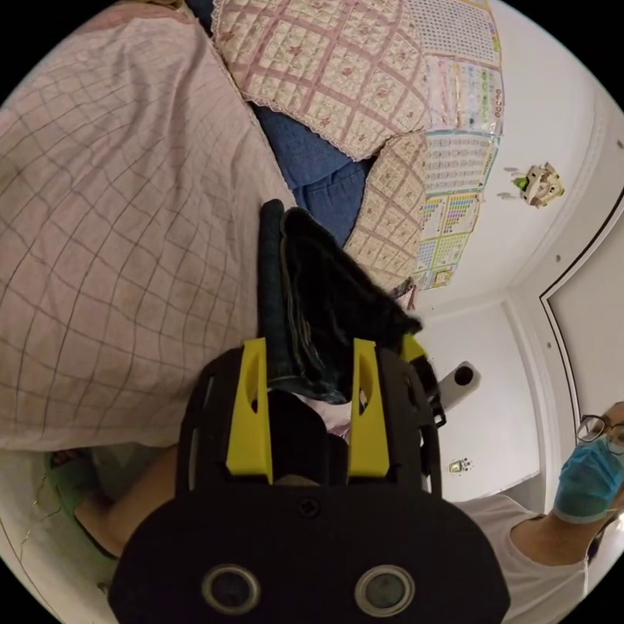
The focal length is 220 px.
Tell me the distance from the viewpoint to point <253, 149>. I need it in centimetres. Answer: Approximately 38.6 centimetres
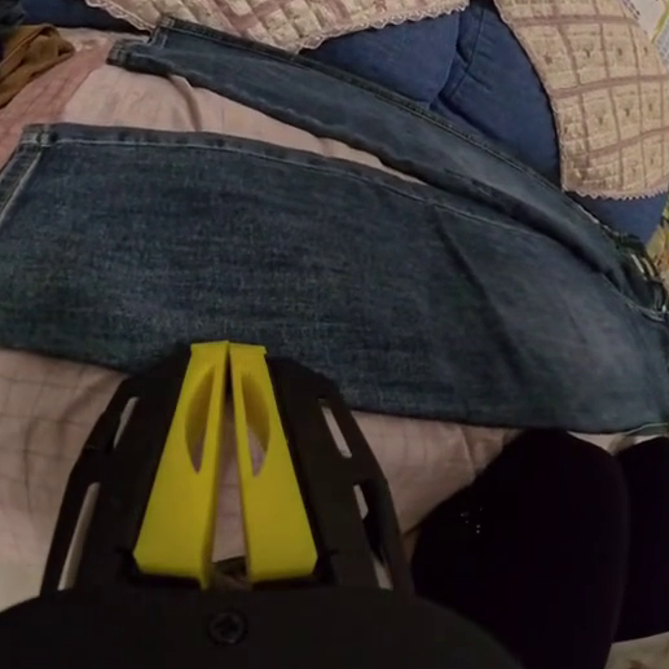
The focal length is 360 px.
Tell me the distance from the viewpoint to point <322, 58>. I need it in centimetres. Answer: Approximately 63.7 centimetres
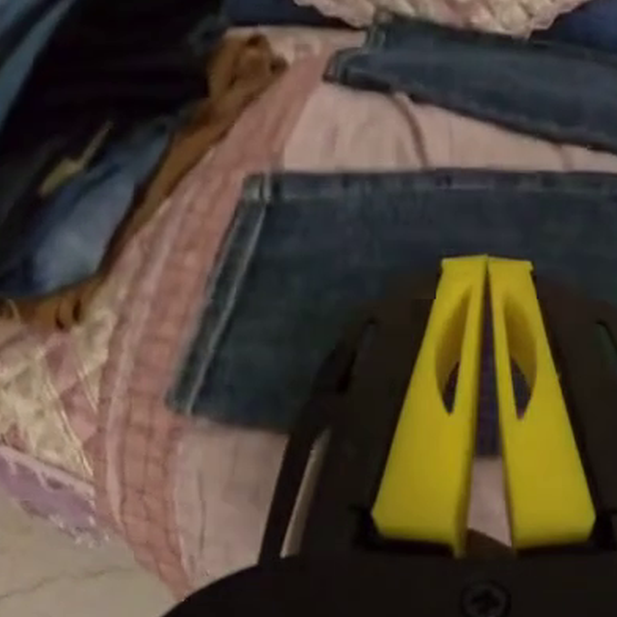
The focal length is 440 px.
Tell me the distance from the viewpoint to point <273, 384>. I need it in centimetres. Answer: Approximately 34.3 centimetres
